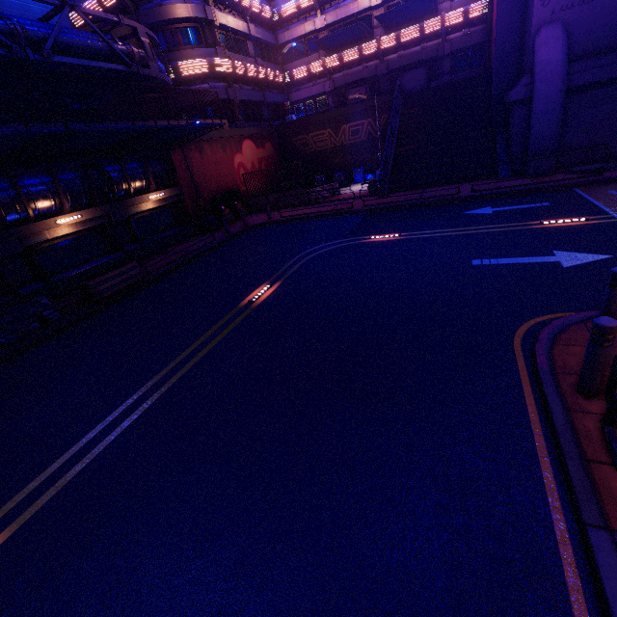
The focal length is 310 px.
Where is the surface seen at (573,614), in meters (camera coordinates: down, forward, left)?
(2.41, 2.43, -2.09)

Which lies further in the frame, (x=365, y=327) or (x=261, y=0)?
(x=261, y=0)

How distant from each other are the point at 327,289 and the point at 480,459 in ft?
19.4

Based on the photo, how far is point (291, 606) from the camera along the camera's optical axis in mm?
2824

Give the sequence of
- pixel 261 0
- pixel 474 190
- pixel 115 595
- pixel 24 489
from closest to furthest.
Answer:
1. pixel 115 595
2. pixel 24 489
3. pixel 474 190
4. pixel 261 0

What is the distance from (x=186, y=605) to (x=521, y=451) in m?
3.94

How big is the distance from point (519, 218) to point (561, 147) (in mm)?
8272

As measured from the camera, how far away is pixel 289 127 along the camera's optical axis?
28.4 metres

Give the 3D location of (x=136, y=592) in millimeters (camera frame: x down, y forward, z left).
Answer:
(2926, 3180, 1774)

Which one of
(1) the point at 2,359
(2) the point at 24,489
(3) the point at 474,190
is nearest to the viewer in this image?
(2) the point at 24,489

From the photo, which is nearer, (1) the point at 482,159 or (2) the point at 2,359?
(2) the point at 2,359

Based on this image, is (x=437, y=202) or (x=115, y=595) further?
(x=437, y=202)

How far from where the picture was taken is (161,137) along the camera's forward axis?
52.8 ft

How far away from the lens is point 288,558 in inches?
125

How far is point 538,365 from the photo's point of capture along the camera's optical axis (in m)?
4.50

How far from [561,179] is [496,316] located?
11.9 meters

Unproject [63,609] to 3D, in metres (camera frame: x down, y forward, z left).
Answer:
(3.10, 3.18, 2.53)

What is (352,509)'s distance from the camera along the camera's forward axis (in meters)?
3.46

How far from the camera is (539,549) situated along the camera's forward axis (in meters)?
2.83

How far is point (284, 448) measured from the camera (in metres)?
4.36

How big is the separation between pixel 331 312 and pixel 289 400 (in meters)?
2.95

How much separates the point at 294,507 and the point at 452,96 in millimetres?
27318

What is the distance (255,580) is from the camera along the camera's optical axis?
3057 millimetres
